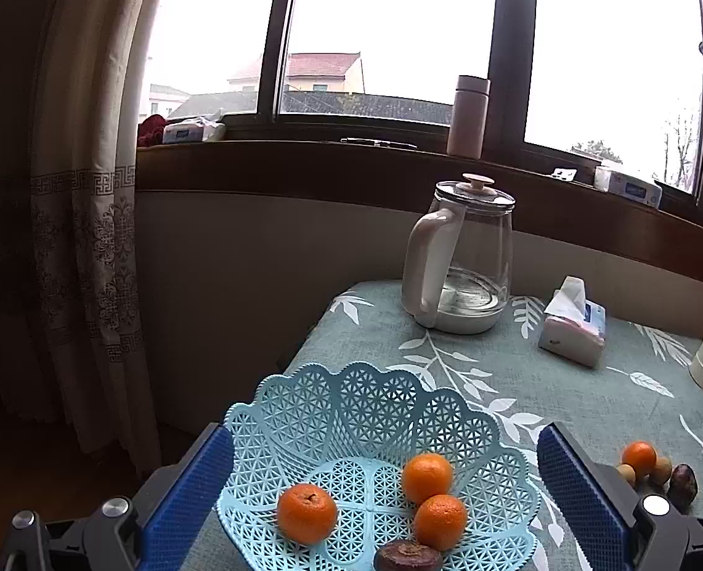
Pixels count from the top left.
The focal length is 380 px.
In this image, the depth of the point at (528,164) is roughly 73.3 cm.
The point at (234,96) sits 83.0 cm from the camera.
In camera coordinates, the point at (306,368) has a depth of 29.4 cm.
By my estimate, the point at (606,88) is 64.5 cm from the camera.
